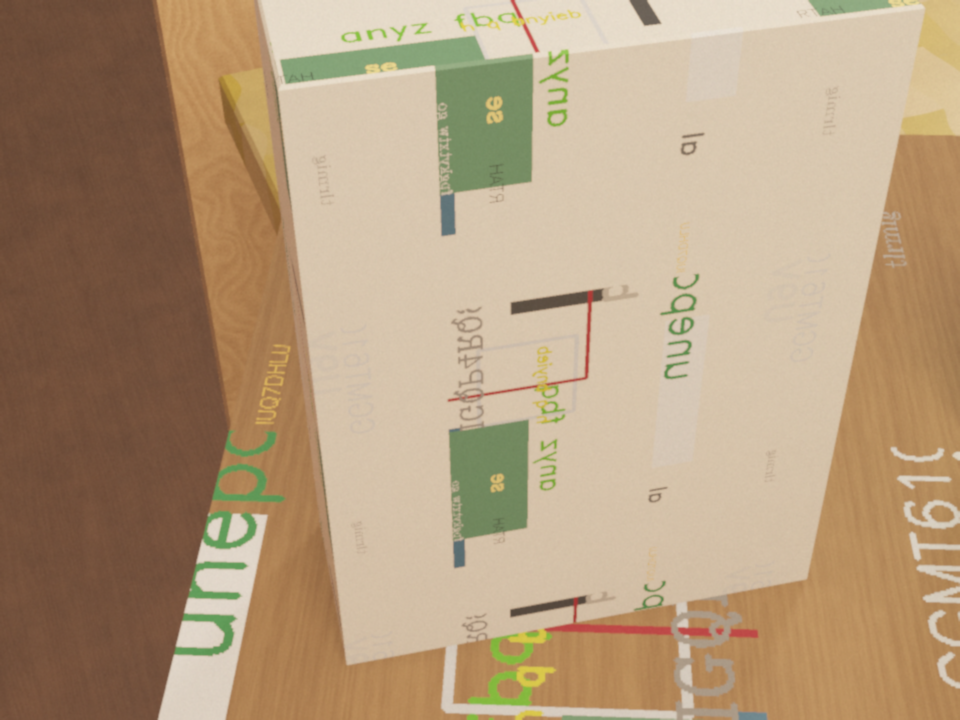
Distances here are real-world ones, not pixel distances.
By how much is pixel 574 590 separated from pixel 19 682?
1212mm

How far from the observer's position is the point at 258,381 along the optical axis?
559 mm

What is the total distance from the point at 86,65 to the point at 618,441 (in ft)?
7.16

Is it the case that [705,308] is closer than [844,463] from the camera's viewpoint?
Yes

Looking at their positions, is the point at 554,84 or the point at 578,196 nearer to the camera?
the point at 554,84

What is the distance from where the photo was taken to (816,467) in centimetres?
44.8

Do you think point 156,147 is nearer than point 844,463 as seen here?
No

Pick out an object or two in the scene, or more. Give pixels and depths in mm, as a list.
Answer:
- box (574, 292): 381 mm

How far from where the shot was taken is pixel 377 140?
1.109 ft

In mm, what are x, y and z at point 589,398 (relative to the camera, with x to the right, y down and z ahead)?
(30, 10, 408)

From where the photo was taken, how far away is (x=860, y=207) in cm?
38.3

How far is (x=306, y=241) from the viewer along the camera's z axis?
1.155 feet

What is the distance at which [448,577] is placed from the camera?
1.459ft

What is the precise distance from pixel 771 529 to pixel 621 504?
0.06 metres

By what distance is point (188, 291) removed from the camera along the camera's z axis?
2000 millimetres

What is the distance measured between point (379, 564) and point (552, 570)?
0.180 ft

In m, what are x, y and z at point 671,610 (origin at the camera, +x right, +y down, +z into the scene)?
(0.061, 0.080, 0.477)

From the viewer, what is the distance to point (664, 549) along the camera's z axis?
0.46m
